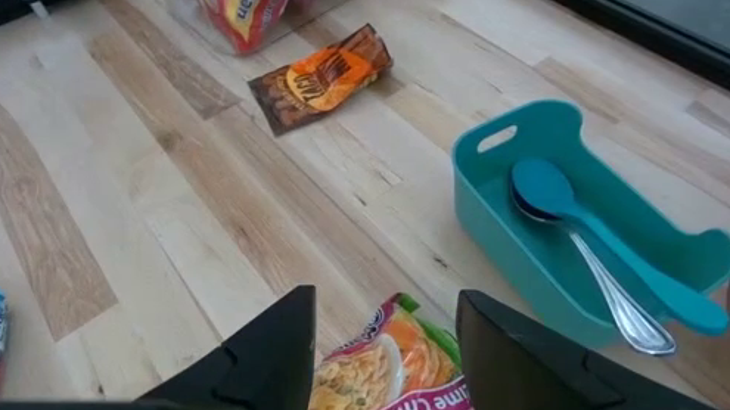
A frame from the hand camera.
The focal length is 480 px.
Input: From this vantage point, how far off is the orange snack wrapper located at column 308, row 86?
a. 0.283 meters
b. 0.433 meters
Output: b
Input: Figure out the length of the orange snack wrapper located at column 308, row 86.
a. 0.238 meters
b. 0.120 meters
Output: b
